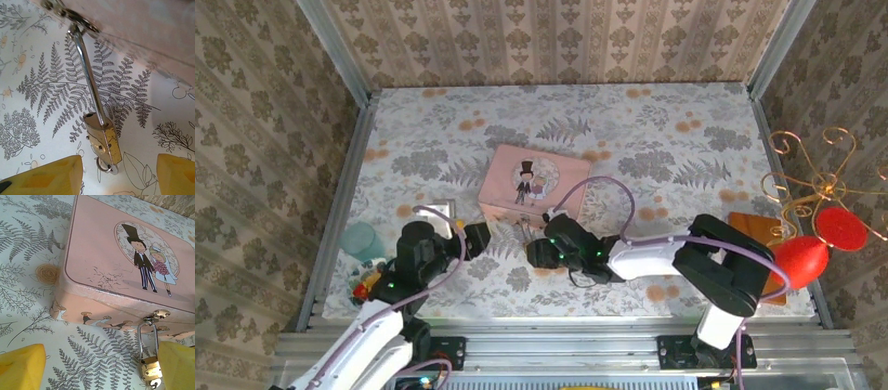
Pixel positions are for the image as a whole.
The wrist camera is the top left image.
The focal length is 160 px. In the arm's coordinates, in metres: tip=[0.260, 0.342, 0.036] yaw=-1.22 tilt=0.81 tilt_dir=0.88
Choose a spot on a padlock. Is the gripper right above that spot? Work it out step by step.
Padlock: at (104, 140)
Spot straight below the gripper: (133, 159)
Error right in the picture ≈ -0.007 m
Error up in the picture ≈ 0.012 m
Picture right, in the arm's axes = (cos(yaw), sin(yaw)) = (cos(-1.22), sin(-1.22)) = (0.344, -0.939)
Picture up, in the arm's axes = (-sin(yaw), cos(yaw)) = (0.939, 0.344)
Move = error right · picture right + error up · picture up = -0.007 · (0.344, -0.939) + 0.012 · (0.939, 0.344) = (0.009, 0.011) m
New position = tip + move = (0.260, 0.342) + (0.009, 0.011) = (0.269, 0.353) m
Distance to move = √(0.009² + 0.011²) = 0.014 m
Lined up (within 0.02 m)? 0.014 < 0.02, so yes
